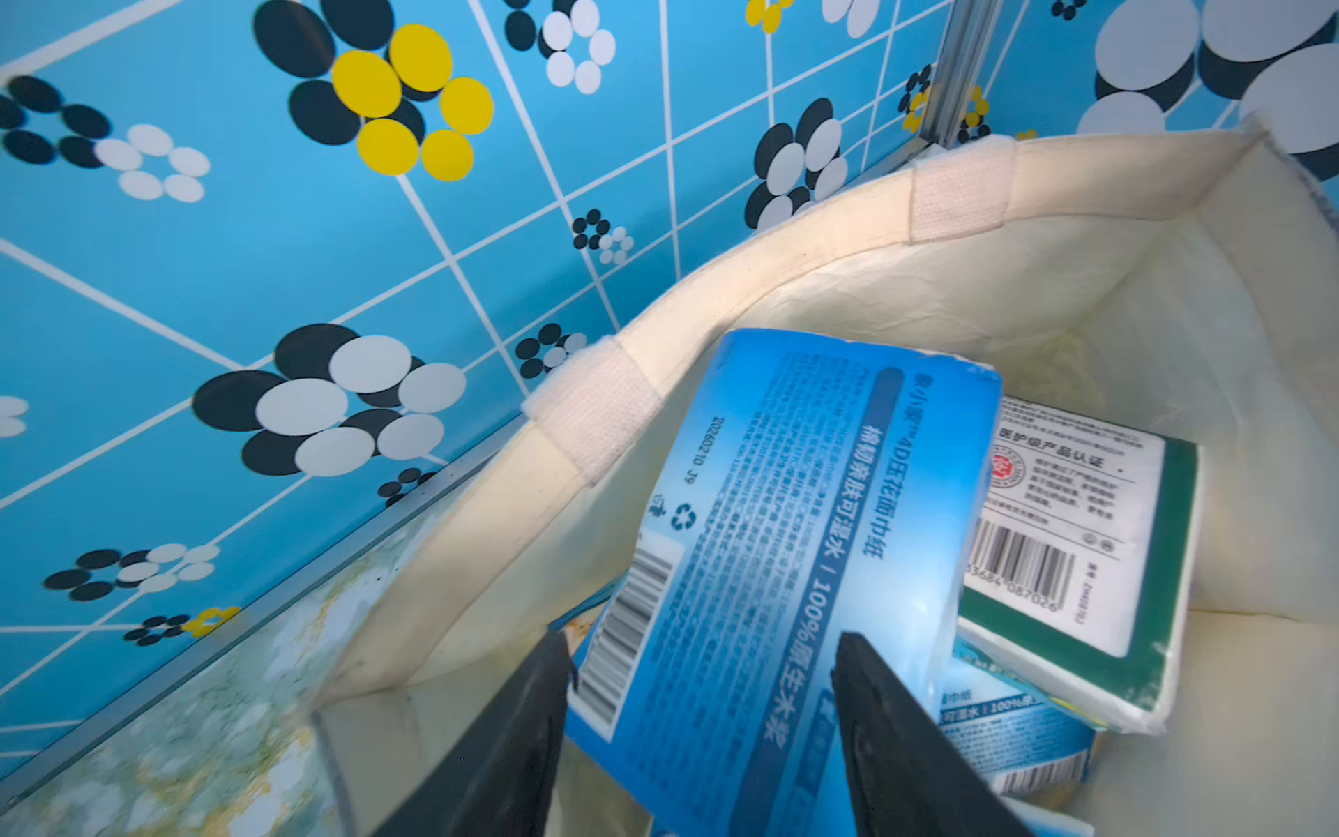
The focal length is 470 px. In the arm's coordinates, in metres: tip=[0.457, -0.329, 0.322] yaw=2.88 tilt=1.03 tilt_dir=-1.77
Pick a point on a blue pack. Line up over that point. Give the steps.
Blue pack: at (816, 503)
Spot straight below the gripper: (706, 669)
Error right in the image ≈ 0.033 m
Error up in the image ≈ 0.037 m
Image right, in the arm's axes = (cos(yaw), sin(yaw)) = (cos(2.88), sin(2.88)) = (-0.966, 0.259)
Image up, in the arm's axes = (-sin(yaw), cos(yaw)) = (-0.259, -0.966)
Move = error right × image right + error up × image up = 0.033 × (-0.966, 0.259) + 0.037 × (-0.259, -0.966) = (-0.041, -0.027) m
New position = tip + move = (0.457, -0.329) + (-0.041, -0.027) = (0.416, -0.356) m
Length of the move = √((-0.041)² + (-0.027)²) = 0.049 m
Lined up before moving (within 0.02 m)? 0.049 ≥ 0.02, so no
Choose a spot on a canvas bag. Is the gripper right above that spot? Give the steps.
Canvas bag: at (1127, 268)
Spot straight below the gripper: (706, 669)
Error right in the image ≈ 0.173 m
Error up in the image ≈ 0.132 m
Image right, in the arm's axes = (cos(yaw), sin(yaw)) = (cos(2.88), sin(2.88)) = (-0.966, 0.259)
Image up, in the arm's axes = (-sin(yaw), cos(yaw)) = (-0.259, -0.966)
Move = error right × image right + error up × image up = 0.173 × (-0.966, 0.259) + 0.132 × (-0.259, -0.966) = (-0.201, -0.083) m
New position = tip + move = (0.457, -0.329) + (-0.201, -0.083) = (0.256, -0.412) m
Length of the move = √((-0.201)² + (-0.083)²) = 0.217 m
Lined up (within 0.02 m)? 0.217 ≥ 0.02, so no
